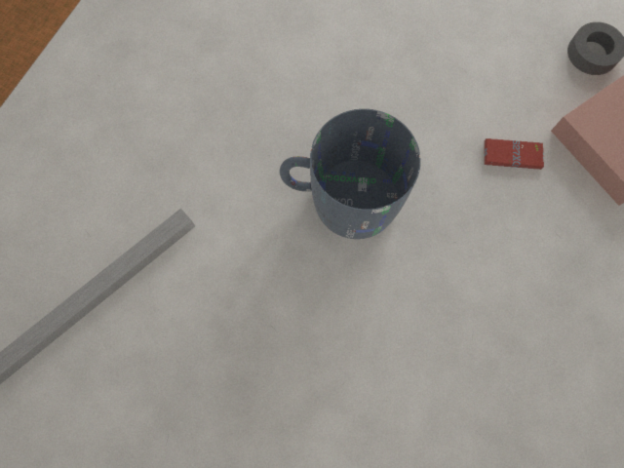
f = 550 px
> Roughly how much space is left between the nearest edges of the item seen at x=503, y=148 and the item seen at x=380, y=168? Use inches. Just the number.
3.9
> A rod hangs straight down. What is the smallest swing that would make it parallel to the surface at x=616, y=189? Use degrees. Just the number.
0
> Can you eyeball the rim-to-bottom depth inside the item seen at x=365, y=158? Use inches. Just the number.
4.0
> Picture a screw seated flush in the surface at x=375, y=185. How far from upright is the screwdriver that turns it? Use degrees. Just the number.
0
